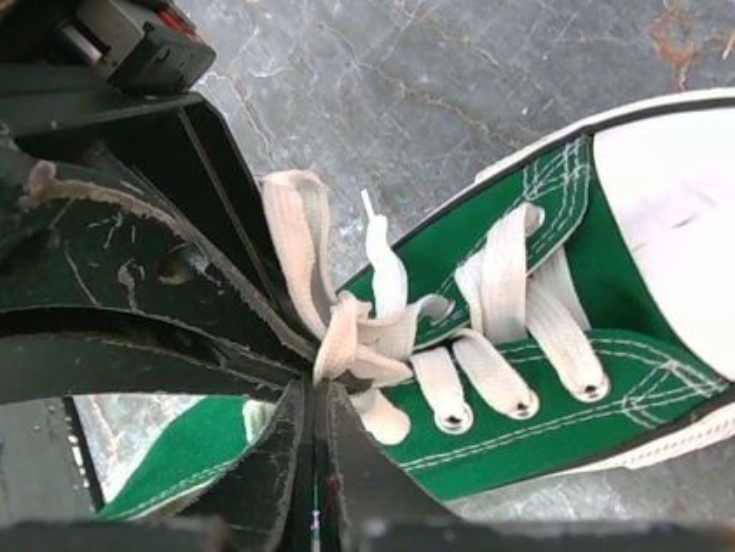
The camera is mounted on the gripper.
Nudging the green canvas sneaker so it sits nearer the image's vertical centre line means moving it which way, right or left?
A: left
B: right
A

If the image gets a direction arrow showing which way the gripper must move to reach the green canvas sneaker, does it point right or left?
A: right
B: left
A

